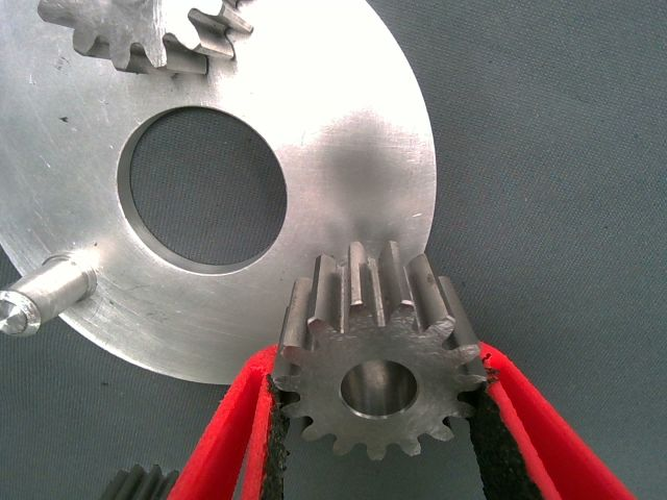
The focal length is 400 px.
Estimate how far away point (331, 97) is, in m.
0.106
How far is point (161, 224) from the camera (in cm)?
12.8
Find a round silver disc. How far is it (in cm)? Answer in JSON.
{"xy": [320, 80], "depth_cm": 10.5}
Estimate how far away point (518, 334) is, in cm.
14.0
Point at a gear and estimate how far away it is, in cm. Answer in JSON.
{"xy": [362, 323], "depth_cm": 7.3}
